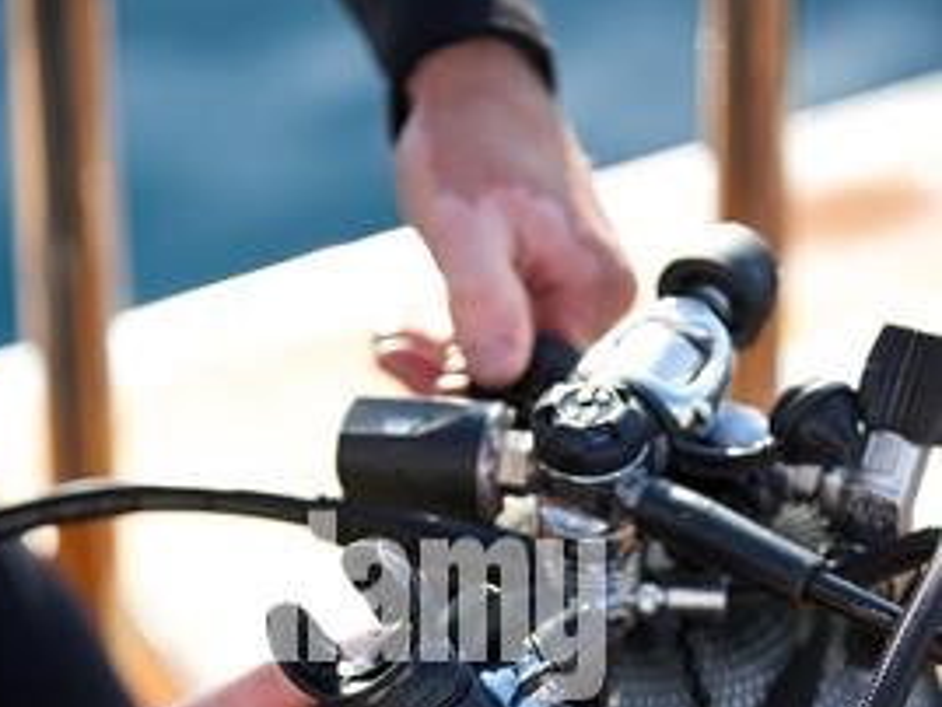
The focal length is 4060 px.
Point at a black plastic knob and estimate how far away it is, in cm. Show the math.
Position in the image: (730, 278)
Opposite edges: (691, 250), (772, 309)
Size in the image = √((772 - 691)² + (309 - 250)²) = 100 px
True size ≈ 4.0 cm
Distance from the camera = focal length × true size / size in the image = 4060 × 4.0 / 100 = 162.4 cm
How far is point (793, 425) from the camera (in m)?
1.52
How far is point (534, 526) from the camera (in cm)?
151.5
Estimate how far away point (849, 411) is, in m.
1.52
